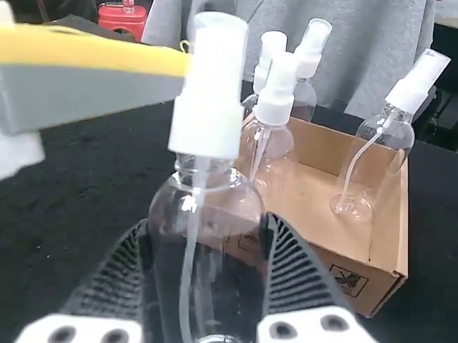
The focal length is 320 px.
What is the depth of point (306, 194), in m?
0.30
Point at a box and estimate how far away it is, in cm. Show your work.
Position in the image: (365, 255)
Opposite edges: (269, 198), (407, 240)
Size in pixels = sqrt((407 - 269)^2 + (240 - 198)^2) = 144 px
Real size ≈ 10.5 cm
Distance = focal length * real size / size in pixels = 320 * 10.5 / 144 = 23.3 cm
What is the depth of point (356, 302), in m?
0.22
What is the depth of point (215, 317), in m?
0.12
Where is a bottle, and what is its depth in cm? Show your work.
Position in the image: (387, 135)
Opposite edges: (342, 217), (431, 50)
Size in pixels = sqrt((431 - 342)^2 + (217 - 50)^2) = 189 px
Real size ≈ 14.6 cm
Distance = focal length * real size / size in pixels = 320 * 14.6 / 189 = 24.7 cm
